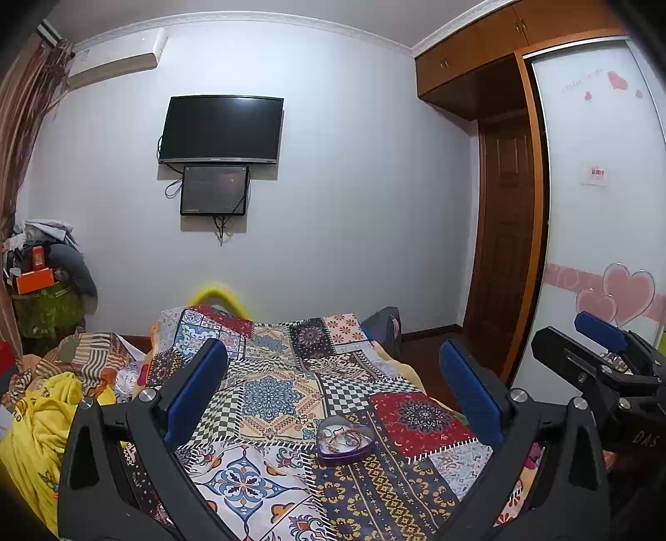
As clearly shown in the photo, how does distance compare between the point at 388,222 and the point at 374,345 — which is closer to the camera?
the point at 374,345

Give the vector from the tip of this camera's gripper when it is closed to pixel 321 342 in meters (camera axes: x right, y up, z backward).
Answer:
(-0.042, -0.223, -0.733)

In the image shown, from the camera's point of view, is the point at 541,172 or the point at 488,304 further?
the point at 488,304

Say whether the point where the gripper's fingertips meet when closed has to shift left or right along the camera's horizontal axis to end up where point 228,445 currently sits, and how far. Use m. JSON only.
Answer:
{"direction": "left", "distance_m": 0.163}

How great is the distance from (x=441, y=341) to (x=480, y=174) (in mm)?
1503

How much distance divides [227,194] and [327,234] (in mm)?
663

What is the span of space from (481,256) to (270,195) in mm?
1736

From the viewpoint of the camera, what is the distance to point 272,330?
0.925 m

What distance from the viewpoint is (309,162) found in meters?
1.483

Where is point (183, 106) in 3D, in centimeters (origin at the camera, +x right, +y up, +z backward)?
(-88.4, 94.8, -108.5)

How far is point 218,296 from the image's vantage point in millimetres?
1417

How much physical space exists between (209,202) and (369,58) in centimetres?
157.1

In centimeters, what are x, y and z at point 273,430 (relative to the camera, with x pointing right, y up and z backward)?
(-10.5, -28.2, -37.1)

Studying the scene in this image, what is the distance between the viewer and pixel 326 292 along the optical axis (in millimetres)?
1681

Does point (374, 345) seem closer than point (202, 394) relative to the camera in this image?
No

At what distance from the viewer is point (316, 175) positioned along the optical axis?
1514mm

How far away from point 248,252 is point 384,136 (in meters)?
1.210

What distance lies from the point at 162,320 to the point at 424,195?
71.87 inches

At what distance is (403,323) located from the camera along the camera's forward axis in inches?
77.05

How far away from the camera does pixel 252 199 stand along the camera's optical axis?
141.6 centimetres

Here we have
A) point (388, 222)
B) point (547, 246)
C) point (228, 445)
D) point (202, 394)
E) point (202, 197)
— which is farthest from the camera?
point (388, 222)

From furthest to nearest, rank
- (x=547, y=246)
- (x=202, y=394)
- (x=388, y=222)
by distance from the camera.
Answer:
(x=388, y=222) → (x=547, y=246) → (x=202, y=394)

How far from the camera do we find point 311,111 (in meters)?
1.418

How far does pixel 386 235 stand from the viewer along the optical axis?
175.4 cm

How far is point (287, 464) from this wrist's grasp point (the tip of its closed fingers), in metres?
0.328

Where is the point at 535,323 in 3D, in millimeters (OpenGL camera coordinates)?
(983, -271, -940)

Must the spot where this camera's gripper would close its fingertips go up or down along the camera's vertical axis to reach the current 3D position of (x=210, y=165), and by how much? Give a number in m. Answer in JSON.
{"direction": "up", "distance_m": 0.614}
